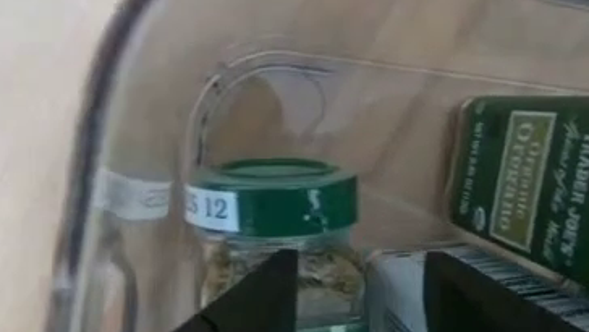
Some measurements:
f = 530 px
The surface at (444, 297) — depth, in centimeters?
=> Maybe 8.8 centimeters.
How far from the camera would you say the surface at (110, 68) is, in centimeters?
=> Estimated at 18.1 centimeters.
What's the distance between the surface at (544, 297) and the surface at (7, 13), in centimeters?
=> approx 18.2 centimeters
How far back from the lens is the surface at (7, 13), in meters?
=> It's roughly 0.176 meters from the lens.
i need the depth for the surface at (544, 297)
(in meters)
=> 0.119 meters from the camera.
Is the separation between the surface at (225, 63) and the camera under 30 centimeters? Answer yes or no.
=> Yes.
